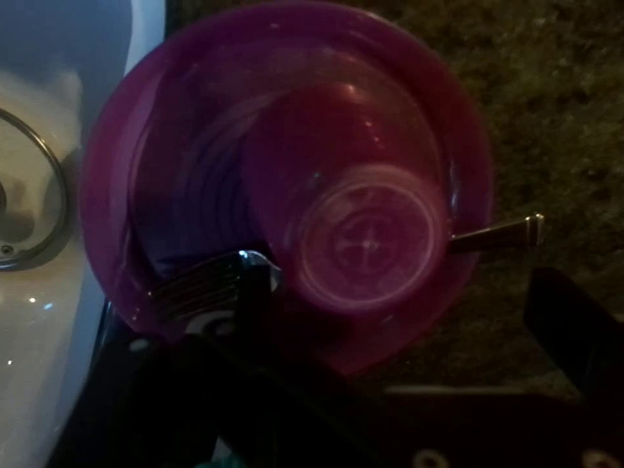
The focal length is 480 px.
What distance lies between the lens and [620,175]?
0.816 ft

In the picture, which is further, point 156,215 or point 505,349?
point 505,349

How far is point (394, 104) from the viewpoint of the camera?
21.3 cm

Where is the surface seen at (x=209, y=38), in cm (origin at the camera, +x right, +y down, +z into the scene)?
(-3.9, -7.5, 18.2)

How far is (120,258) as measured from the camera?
0.22 meters

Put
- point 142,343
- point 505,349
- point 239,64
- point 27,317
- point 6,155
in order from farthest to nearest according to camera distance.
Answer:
point 27,317
point 6,155
point 505,349
point 239,64
point 142,343

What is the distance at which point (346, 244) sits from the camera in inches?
5.75

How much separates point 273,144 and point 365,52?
0.205ft

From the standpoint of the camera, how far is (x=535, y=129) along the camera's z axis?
9.11 inches

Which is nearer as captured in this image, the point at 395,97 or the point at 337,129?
the point at 337,129

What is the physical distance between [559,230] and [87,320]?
0.27 meters

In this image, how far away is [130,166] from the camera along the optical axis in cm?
20.8

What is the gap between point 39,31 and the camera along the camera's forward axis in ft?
1.19

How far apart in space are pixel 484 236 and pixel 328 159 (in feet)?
0.37

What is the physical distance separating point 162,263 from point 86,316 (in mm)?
76

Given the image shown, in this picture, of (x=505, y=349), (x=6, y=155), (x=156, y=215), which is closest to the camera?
(x=156, y=215)

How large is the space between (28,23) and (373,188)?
35.2 centimetres

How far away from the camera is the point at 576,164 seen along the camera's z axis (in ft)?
0.80

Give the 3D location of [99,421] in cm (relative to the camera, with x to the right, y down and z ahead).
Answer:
(-3.8, 3.3, 8.4)

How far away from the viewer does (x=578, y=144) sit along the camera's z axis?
0.24 meters

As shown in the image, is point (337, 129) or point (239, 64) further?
point (239, 64)

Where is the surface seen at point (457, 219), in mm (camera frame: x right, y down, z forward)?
(70, -7, 229)

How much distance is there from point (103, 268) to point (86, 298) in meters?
0.07
